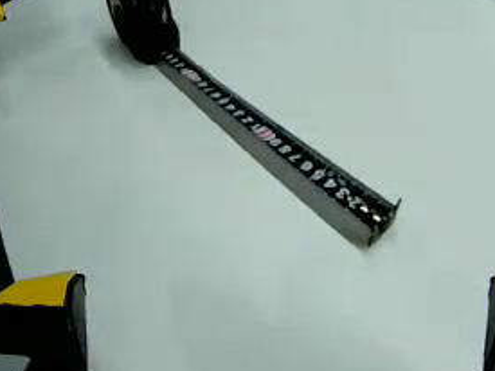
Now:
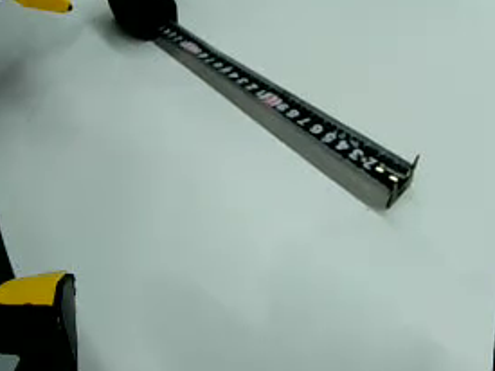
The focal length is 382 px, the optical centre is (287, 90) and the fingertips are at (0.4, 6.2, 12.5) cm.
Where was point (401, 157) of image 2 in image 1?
[385, 198]
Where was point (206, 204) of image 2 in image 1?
[198, 232]
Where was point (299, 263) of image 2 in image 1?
[284, 294]
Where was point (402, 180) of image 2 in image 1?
[384, 221]
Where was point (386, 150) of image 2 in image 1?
[371, 190]
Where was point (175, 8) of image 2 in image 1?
[178, 33]
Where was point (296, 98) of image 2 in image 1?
[288, 133]
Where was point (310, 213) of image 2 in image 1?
[296, 247]
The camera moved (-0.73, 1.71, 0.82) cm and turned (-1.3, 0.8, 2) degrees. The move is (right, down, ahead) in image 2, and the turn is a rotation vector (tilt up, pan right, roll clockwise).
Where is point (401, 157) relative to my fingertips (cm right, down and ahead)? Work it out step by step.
Match in image 1: (385, 198)
Lens distortion: too large to triangulate
Depth ≈ 19.7 cm
Right of the camera ≈ 6.1 cm
Down from the camera ≈ 3.6 cm
From the fingertips = (right, down, depth) - fingertips = (6.1, 3.6, 19.7) - (0.4, 6.2, 12.5) = (5.7, -2.6, 7.2) cm
Between the fingers? no
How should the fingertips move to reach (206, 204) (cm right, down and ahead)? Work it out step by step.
Match in image 1: (198, 232)
Lens distortion: too large to triangulate
Depth ≈ 19.5 cm
Right of the camera ≈ -4.4 cm
Down from the camera ≈ 6.1 cm
From the fingertips = (right, down, depth) - fingertips = (-4.4, 6.1, 19.5) - (0.4, 6.2, 12.5) = (-4.8, -0.1, 7.0) cm
Between the fingers? no
